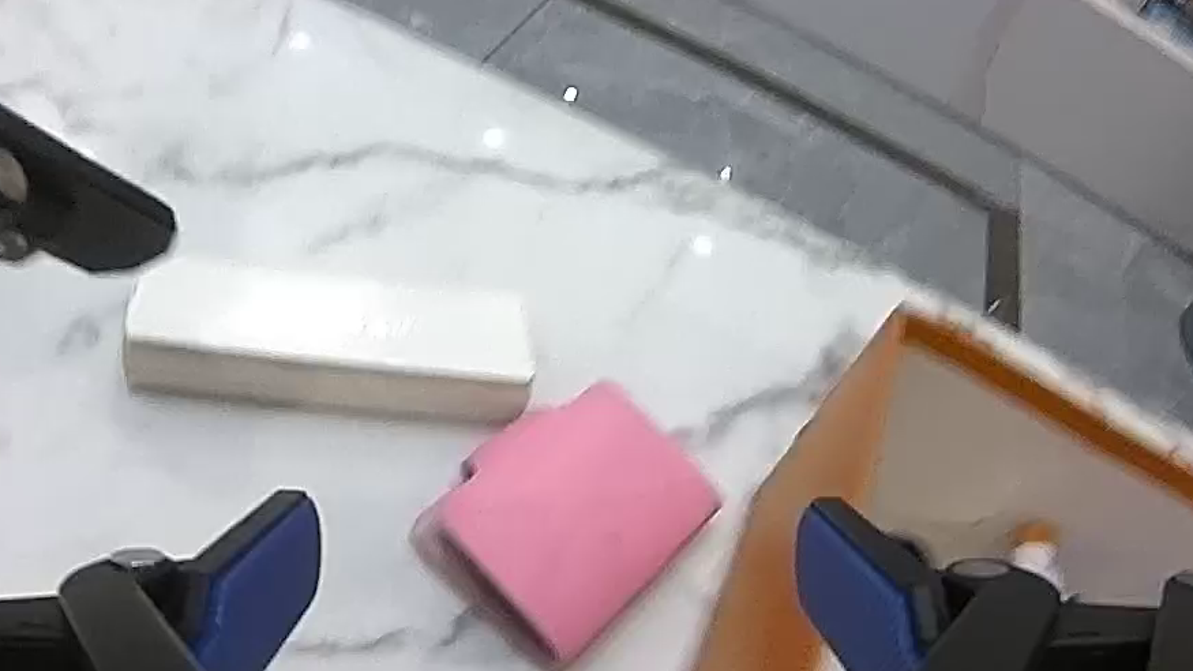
Is a gripper opening of 8.1cm too small to fit around the long white box at x=329, y=355? Return JSON. -> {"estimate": false}
Vertically in the frame, which direction is the long white box at x=329, y=355 from the pink wallet: down or up? Return JSON. -> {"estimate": "up"}
Which direction, right or left, would a robot push the long white box at x=329, y=355 to get it to the pink wallet? Return JSON. -> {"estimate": "right"}
